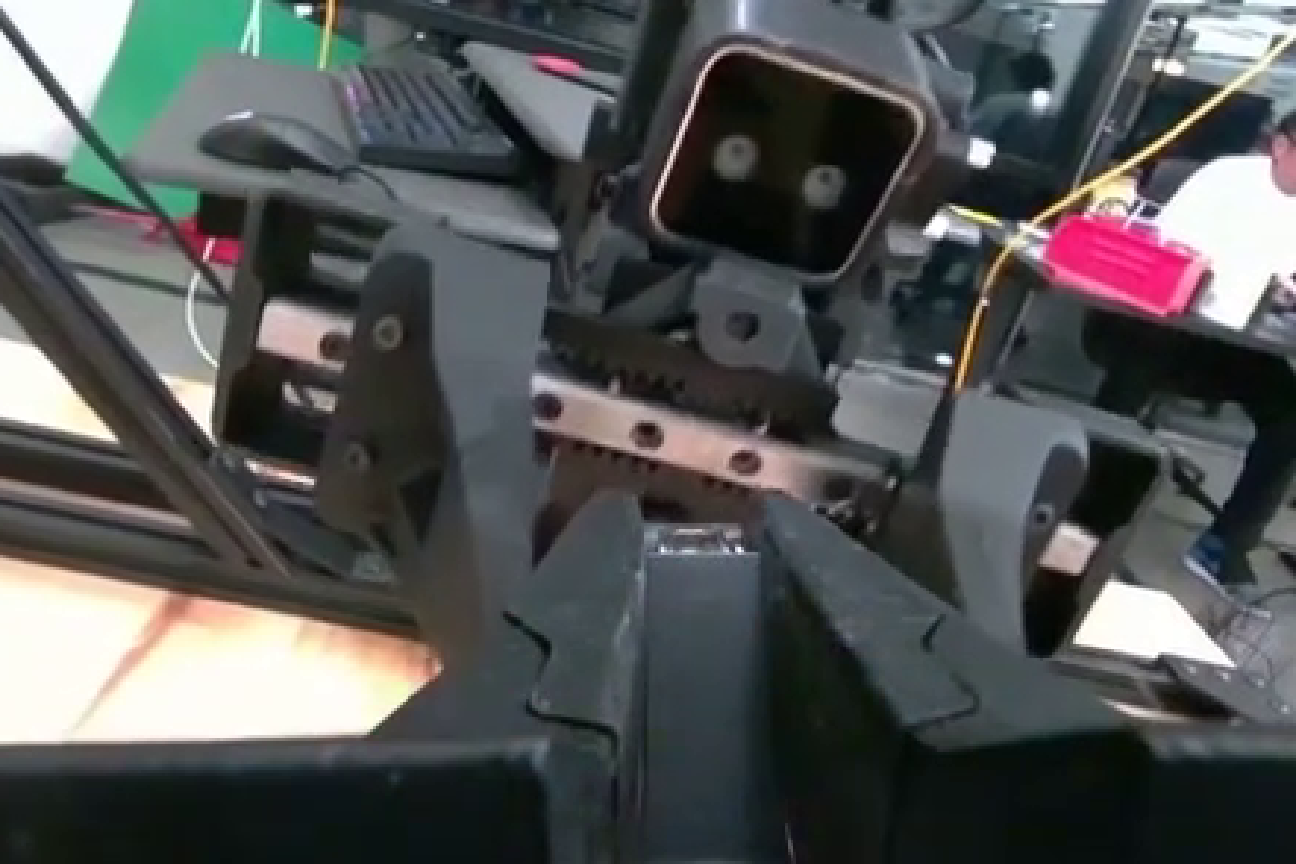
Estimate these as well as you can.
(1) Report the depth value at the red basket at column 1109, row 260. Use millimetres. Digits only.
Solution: 1952
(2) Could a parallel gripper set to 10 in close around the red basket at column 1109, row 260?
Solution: yes
